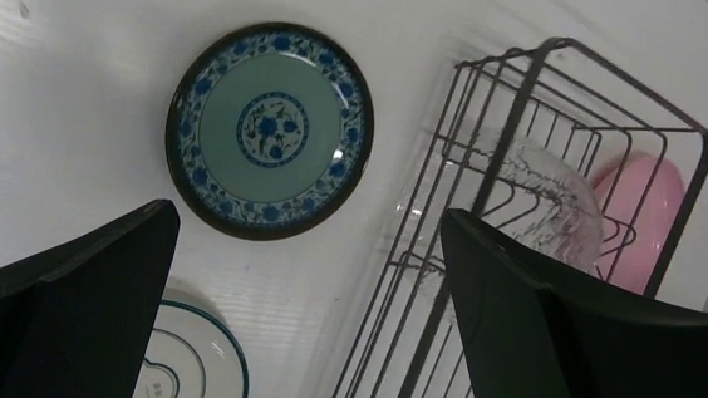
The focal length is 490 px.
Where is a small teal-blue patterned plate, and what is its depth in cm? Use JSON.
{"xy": [269, 134], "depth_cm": 34.5}
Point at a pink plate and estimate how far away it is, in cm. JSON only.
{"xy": [665, 197], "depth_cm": 59.4}
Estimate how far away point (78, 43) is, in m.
0.28
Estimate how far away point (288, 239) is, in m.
0.38
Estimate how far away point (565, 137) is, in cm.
49.6
